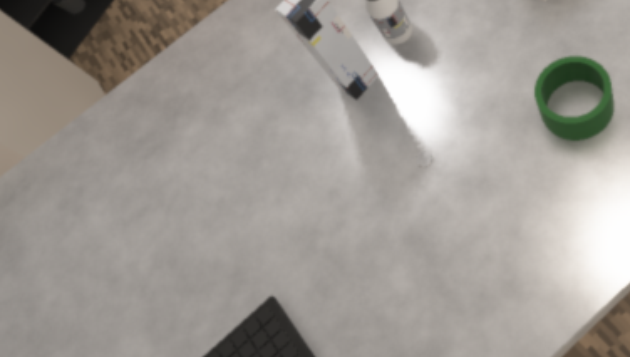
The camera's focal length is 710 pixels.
How far off is the spot at [593, 119] from the bottle at [386, 10]?
[a] 31.5 centimeters [b] 48.3 centimeters
[a]
Which of the spot at [123, 61] and the bottle at [386, 10] is at the greater distance from the camera?
[a] the bottle at [386, 10] [b] the spot at [123, 61]
[b]
Is the spot at [593, 119] nearer to the point the photo was taken from than the spot at [284, 161]?
[a] Yes [b] No
[a]
How distant is the spot at [123, 61] from the spot at [232, 339]?
[a] 367.5 centimeters [b] 175.5 centimeters
[b]
Give the depth of the spot at [232, 339] relative to the camera.
[a] 91.3 centimeters [b] 47.0 centimeters
[a]
